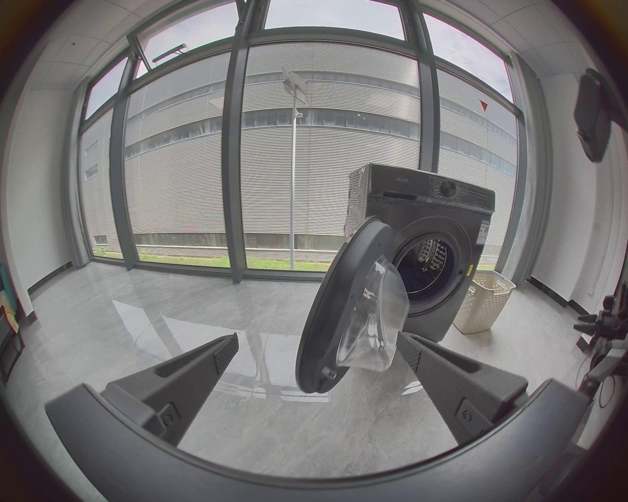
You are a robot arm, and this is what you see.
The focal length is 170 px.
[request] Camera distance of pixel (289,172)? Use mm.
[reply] 1184 millimeters
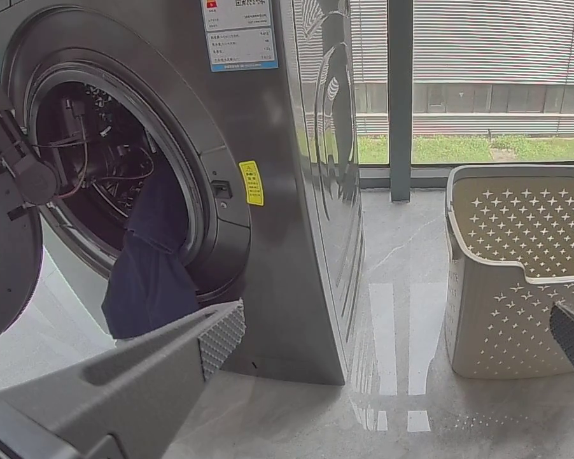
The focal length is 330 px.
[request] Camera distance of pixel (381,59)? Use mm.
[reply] 829 millimeters
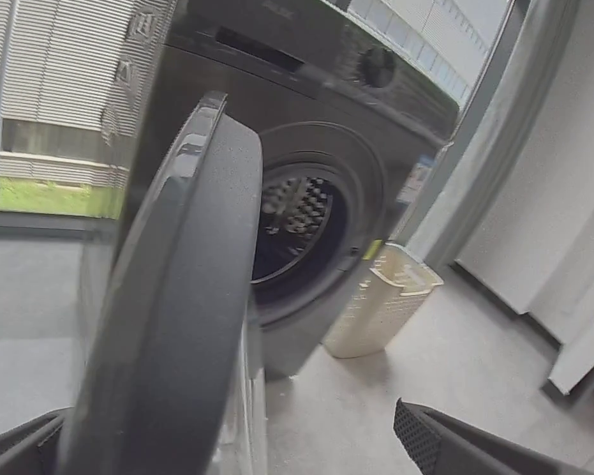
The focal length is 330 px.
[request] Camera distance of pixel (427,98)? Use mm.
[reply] 561 millimeters
